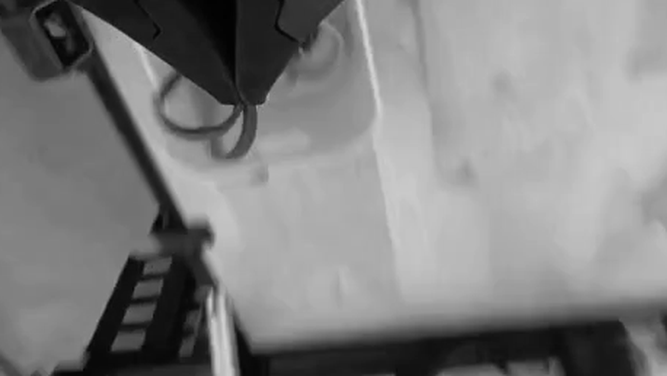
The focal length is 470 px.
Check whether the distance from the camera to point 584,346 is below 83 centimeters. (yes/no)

yes

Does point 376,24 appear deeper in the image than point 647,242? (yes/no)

no

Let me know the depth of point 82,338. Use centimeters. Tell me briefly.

198.5 centimeters.

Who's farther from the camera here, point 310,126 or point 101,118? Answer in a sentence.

I'd go with point 101,118.

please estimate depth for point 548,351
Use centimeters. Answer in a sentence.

It's about 53.9 centimeters away.

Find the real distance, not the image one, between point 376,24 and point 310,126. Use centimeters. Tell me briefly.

About 8.5 centimeters, straight-line.

